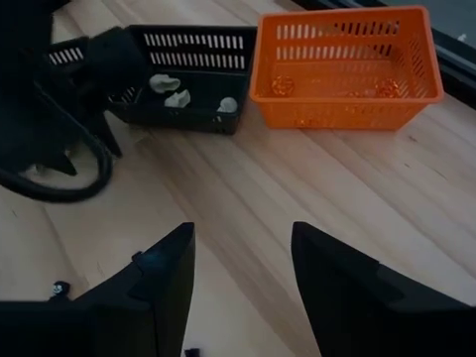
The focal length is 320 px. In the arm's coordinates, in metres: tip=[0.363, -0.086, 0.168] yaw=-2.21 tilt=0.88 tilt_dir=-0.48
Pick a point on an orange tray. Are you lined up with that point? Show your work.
Orange tray: at (347, 58)
Going straight down, the gripper lands at: (266, 308)
Error right in the picture ≈ 0.107 m
Error up in the picture ≈ 0.249 m
Picture right, in the arm's axes = (cos(yaw), sin(yaw)) = (cos(-2.21), sin(-2.21)) = (-0.597, -0.803)
Picture up, in the arm's axes = (-sin(yaw), cos(yaw)) = (0.803, -0.597)
Move = error right × picture right + error up × picture up = 0.107 × (-0.597, -0.803) + 0.249 × (0.803, -0.597) = (0.136, -0.235) m
Goal = tip + move = (0.363, -0.086) + (0.136, -0.235) = (0.499, -0.321) m
Length of the move = √(0.136² + (-0.235)²) = 0.272 m
Lined up (within 0.02 m)? 0.272 ≥ 0.02, so no
